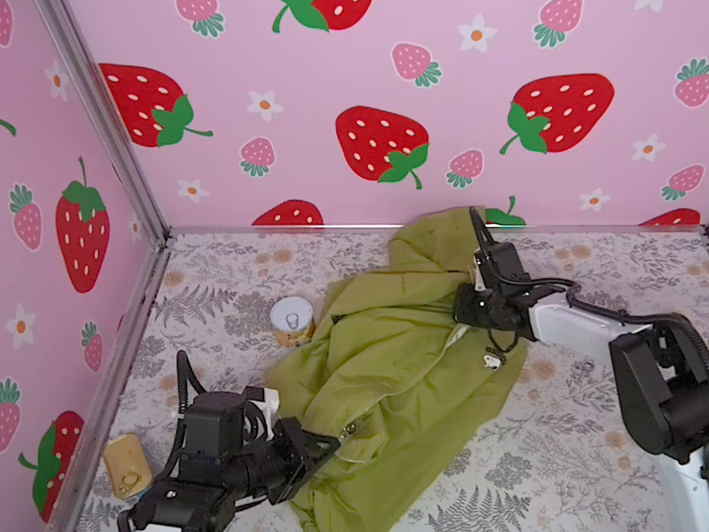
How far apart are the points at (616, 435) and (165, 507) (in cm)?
68.5
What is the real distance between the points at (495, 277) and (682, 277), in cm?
52.4
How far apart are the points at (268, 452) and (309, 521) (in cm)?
18.6
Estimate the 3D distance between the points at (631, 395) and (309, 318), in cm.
58.9
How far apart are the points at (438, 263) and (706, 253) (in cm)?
56.4
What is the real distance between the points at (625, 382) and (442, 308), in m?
0.449
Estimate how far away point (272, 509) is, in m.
0.876
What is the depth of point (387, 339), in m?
0.963
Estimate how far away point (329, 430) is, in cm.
80.7
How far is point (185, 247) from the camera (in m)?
1.217
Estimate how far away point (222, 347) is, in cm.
106.0
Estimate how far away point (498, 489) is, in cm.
89.4
